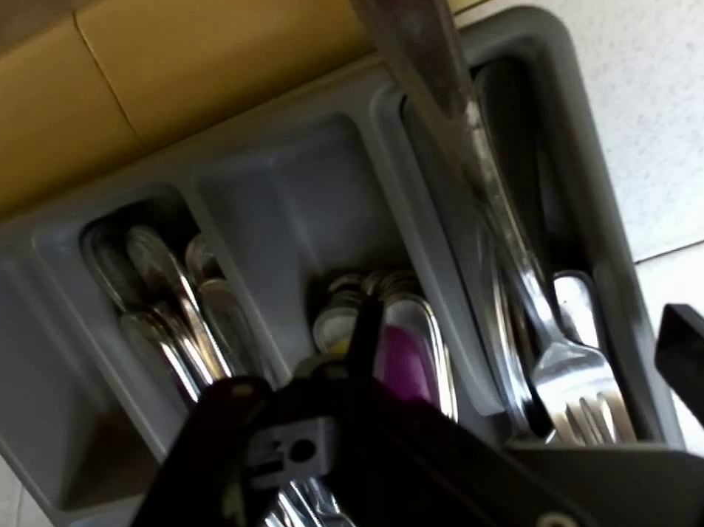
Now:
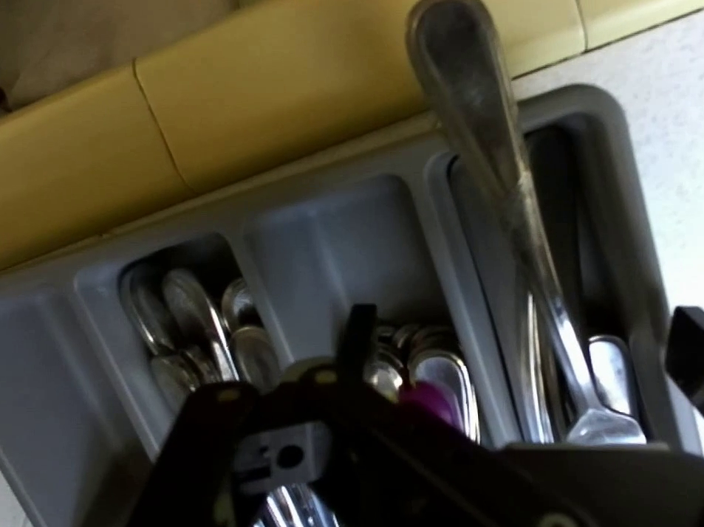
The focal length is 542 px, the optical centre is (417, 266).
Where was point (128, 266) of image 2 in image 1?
[87, 226]
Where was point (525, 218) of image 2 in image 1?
[474, 150]
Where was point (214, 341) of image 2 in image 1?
[182, 297]
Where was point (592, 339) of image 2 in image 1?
[557, 275]
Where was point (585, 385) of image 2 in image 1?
[548, 321]
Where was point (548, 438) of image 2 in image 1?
[515, 374]
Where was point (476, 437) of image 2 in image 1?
[445, 377]
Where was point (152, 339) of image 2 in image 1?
[119, 297]
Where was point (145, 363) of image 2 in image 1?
[114, 321]
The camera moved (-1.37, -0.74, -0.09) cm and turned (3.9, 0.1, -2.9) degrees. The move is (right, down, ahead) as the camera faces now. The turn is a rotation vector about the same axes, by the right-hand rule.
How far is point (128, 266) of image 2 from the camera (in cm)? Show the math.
Same point in image 1: (87, 226)
Lens distortion: small
Without the rotation = (87, 226) rotated by (-3.9, -0.1, 2.9) degrees = (88, 246)
Parallax in x = 88 − 128 = -40 px
Pixels from centre = 88 − 417 = -329 px
Depth = (focal length × move right − pixels from centre × move ahead) / parallax = (542 × (-1.37) − (-329) × (-0.09)) / (-40) = (-742.54 − 29.61) / (-40) = -772.15 / (-40) = 19.3 cm
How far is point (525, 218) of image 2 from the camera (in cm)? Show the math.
Same point in image 1: (474, 150)
Lens distortion: small
Without the rotation = (474, 150) rotated by (-3.9, -0.1, 2.9) degrees = (477, 191)
Parallax in x = 477 − 525 = -48 px
Pixels from centre = 477 − 417 = 60 px
Depth = (focal length × move right − pixels from centre × move ahead) / parallax = (542 × (-1.37) − 60 × (-0.09)) / (-48) = (-742.54 − (-5.4)) / (-48) = -737.14 / (-48) = 15.4 cm
